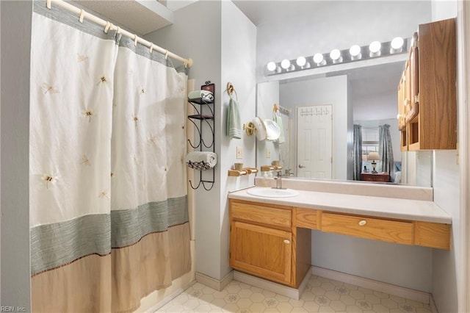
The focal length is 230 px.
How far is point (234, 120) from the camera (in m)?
1.95
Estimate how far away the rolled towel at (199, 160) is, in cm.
183.1
